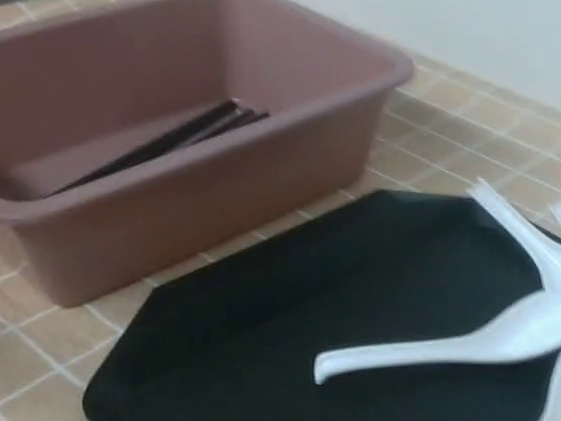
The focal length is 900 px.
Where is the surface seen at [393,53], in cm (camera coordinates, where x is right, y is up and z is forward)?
(7.5, 10.5, 60.3)

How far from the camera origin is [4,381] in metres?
0.49

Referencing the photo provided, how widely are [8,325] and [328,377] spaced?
18.2 cm

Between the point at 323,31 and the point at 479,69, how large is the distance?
19.9 centimetres

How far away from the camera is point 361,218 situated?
0.57 metres

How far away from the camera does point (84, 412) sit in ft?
1.53

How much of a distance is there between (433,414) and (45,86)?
0.37 metres

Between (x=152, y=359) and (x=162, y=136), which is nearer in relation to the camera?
(x=152, y=359)

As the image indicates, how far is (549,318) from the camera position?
1.526ft

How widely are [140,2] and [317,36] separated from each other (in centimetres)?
13.0

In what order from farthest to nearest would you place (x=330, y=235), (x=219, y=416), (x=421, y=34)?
1. (x=421, y=34)
2. (x=330, y=235)
3. (x=219, y=416)

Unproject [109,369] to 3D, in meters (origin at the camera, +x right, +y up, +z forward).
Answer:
(-0.087, -0.082, 0.480)

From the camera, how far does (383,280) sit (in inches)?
21.14

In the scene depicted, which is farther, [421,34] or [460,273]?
[421,34]

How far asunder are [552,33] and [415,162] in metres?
0.17

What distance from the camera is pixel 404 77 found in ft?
1.88

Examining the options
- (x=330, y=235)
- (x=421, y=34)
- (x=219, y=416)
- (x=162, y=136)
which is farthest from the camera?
(x=421, y=34)

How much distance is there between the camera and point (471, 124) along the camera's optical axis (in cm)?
69.7

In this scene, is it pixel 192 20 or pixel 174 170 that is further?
pixel 192 20

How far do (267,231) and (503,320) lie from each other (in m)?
0.18

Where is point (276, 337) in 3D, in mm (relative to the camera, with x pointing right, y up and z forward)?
(-3, -70, 501)

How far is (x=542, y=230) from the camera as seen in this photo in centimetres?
55.4

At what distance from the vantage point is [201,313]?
19.82 inches
